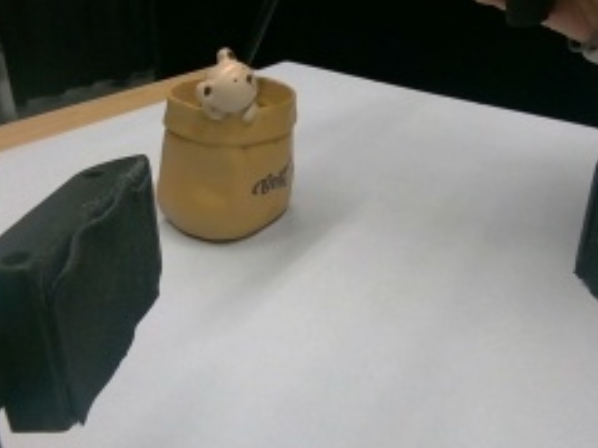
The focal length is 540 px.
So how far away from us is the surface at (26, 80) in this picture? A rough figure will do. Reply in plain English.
I'd say 2.24 m.
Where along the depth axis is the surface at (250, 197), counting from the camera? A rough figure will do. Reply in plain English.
It's about 0.30 m away.
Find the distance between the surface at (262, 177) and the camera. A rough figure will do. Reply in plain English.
That's 0.30 m.
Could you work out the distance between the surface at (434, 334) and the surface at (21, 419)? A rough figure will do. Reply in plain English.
Estimated: 0.21 m.
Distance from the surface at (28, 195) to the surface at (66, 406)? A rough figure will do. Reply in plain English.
0.31 m
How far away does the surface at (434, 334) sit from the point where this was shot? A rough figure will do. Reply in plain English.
Roughly 0.25 m from the viewpoint.
